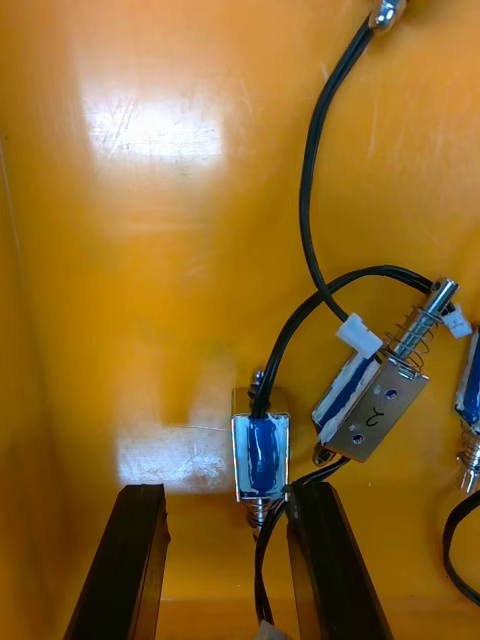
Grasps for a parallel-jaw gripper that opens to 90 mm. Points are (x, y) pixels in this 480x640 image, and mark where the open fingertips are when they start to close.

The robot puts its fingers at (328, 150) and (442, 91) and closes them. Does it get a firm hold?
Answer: No

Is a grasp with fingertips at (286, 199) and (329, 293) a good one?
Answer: No

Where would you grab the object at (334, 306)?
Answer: [[264, 257], [366, 239]]

